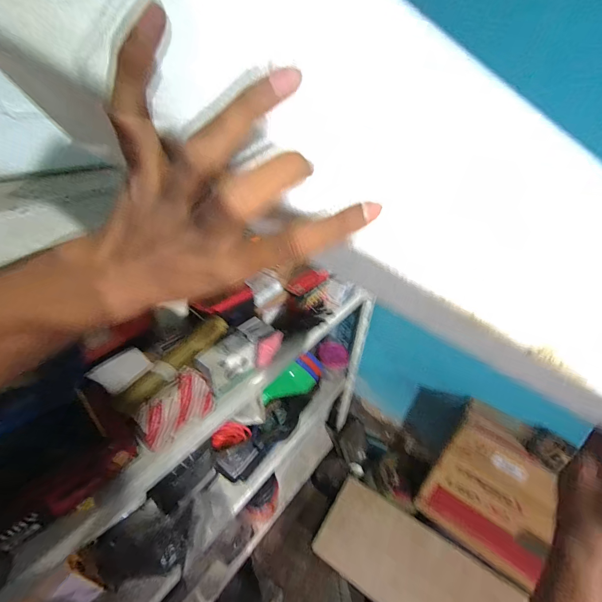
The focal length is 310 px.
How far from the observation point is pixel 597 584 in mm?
287

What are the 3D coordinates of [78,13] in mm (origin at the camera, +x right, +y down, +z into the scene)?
(-98, -126, 135)

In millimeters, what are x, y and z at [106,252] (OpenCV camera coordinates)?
(-116, -29, 185)

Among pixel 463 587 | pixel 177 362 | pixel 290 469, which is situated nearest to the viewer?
pixel 177 362

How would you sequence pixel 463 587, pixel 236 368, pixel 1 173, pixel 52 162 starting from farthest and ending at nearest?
1. pixel 463 587
2. pixel 236 368
3. pixel 52 162
4. pixel 1 173

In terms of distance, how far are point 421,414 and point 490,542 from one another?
463mm

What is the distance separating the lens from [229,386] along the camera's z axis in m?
0.68

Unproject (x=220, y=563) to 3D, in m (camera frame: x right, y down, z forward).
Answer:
(-0.299, 0.969, 1.142)

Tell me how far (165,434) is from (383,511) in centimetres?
114.3

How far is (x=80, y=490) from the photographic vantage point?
1.541ft

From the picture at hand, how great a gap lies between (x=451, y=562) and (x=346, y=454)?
548 mm

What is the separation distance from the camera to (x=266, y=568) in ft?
4.05

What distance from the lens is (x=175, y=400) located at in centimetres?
58.8

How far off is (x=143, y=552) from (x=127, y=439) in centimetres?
49.6

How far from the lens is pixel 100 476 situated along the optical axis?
1.597 ft

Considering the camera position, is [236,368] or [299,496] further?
[299,496]

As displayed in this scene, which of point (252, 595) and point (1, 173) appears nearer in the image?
point (1, 173)

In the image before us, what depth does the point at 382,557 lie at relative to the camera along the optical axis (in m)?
1.23

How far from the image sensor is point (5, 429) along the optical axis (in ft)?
1.15

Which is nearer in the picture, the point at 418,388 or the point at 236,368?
the point at 236,368

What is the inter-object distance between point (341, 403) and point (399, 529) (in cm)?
53.7

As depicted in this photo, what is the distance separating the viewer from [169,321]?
2.241ft

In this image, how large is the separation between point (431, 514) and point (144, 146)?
5.131ft
